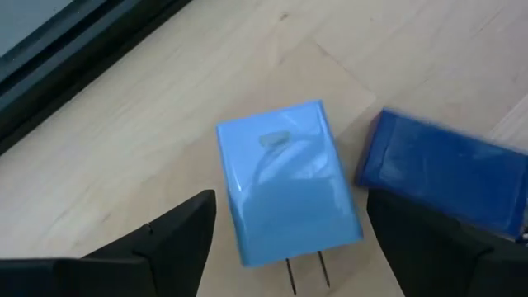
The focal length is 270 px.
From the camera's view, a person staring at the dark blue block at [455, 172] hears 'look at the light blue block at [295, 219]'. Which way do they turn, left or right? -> Left.
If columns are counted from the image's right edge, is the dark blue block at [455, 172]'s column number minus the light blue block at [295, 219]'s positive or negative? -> Negative.
